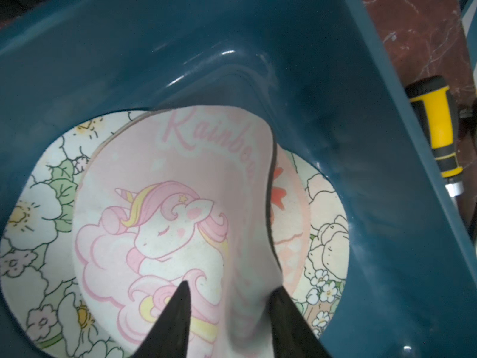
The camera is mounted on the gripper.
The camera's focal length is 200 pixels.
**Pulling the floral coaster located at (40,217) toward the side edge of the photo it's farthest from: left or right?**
Right.

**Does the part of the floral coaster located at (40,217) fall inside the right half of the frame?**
No.

